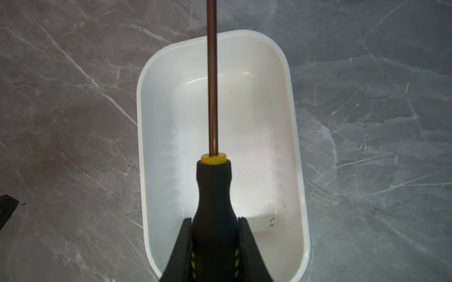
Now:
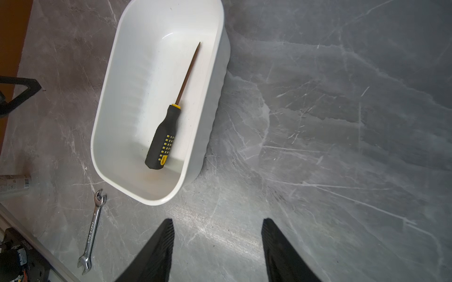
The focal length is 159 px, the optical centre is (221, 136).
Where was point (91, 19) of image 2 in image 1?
[55, 91]
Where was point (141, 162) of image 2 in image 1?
hidden
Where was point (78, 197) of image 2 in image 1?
out of view
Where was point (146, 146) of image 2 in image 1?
hidden
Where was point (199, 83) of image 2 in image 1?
[242, 126]
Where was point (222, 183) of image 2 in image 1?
[310, 221]
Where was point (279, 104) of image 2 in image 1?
[336, 121]
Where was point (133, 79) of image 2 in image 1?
[163, 148]
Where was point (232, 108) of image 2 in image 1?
hidden
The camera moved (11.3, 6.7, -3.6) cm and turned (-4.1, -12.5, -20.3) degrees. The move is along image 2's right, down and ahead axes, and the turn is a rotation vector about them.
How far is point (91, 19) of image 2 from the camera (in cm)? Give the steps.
Match in image 1: (55, 91)
Lens distortion: small, but non-square pixels can throw off triangulation
Depth ≈ 35.7 cm
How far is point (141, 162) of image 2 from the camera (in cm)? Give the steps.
Match in image 1: hidden, so can't triangulate
Depth ≈ 26.3 cm
